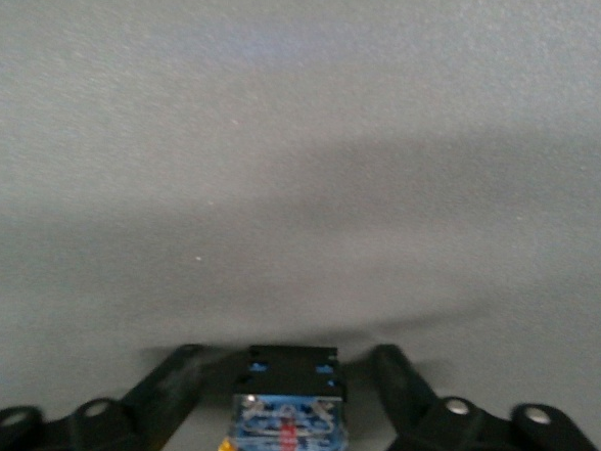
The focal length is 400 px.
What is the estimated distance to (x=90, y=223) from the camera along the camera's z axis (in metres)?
0.13

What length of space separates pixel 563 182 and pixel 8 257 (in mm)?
190

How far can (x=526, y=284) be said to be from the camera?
13.7 centimetres

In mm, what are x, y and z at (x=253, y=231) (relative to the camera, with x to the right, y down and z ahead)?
(-16, 2, 134)

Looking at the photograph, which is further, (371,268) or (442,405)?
(371,268)

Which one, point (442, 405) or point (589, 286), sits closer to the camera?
point (442, 405)

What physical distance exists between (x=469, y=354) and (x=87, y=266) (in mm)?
140

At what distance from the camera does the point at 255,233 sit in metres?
0.14

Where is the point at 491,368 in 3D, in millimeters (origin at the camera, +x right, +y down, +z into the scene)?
(71, 53, 145)

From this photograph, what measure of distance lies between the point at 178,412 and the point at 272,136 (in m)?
0.10

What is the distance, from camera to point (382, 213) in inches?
5.21

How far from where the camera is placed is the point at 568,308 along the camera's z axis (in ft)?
0.46

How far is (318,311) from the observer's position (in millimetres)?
141

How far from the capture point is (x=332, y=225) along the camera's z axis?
13.4 cm

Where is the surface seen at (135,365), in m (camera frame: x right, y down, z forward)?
(-0.061, 0.052, 0.147)

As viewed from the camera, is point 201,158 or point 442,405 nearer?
point 442,405

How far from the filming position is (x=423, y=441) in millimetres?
87

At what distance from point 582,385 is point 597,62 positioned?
114 millimetres

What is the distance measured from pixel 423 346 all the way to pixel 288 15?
0.395 feet

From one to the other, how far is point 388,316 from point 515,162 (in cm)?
6.7

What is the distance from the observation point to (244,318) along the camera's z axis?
14.2 centimetres
